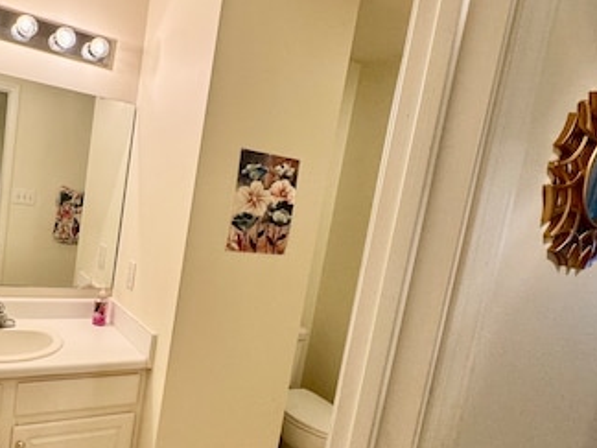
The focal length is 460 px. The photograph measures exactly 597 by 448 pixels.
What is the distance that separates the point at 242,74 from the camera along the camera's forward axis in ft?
5.64

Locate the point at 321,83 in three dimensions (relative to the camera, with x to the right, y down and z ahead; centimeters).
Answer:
(6, -56, 196)

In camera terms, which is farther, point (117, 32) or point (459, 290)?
point (117, 32)

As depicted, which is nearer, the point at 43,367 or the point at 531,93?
the point at 531,93

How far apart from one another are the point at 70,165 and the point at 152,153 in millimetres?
427

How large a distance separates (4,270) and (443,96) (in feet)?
6.29

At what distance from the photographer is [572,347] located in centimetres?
89

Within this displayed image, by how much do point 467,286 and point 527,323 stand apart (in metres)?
0.19

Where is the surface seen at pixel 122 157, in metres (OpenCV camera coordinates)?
(-0.84, -0.31, 2.08)

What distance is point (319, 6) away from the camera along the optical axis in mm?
1914

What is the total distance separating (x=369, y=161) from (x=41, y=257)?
1.93 metres

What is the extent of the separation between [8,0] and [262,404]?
1994 mm

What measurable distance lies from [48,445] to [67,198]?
1069 millimetres

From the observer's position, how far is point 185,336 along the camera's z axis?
1.70 m

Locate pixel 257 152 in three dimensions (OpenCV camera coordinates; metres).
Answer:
(-0.18, -0.27, 1.82)

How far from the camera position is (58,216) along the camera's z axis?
6.45ft

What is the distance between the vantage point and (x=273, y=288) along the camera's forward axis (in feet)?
6.43

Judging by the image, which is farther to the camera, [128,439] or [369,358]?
[128,439]

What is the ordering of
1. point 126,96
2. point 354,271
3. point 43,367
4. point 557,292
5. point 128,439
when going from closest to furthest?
point 557,292 < point 43,367 < point 128,439 < point 126,96 < point 354,271

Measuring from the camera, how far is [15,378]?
1.41 meters

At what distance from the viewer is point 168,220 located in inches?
69.6

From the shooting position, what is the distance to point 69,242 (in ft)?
6.57

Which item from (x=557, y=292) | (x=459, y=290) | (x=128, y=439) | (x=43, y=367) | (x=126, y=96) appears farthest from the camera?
(x=126, y=96)
